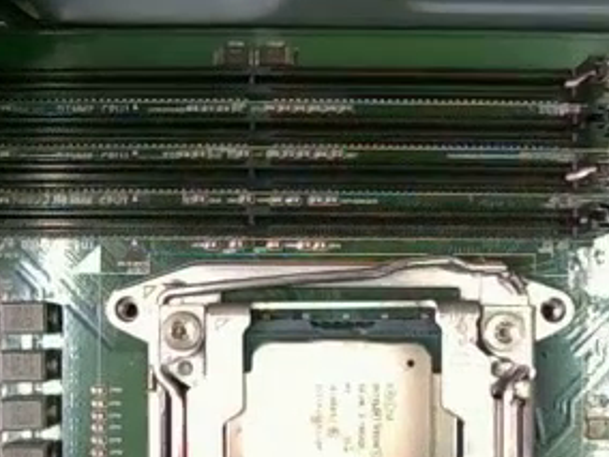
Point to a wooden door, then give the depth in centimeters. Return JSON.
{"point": null, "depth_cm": null}

